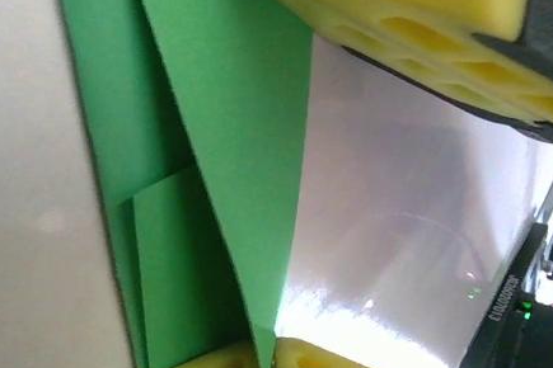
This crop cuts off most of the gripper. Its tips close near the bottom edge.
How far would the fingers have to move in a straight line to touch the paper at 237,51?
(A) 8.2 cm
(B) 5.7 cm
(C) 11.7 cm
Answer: (B) 5.7 cm
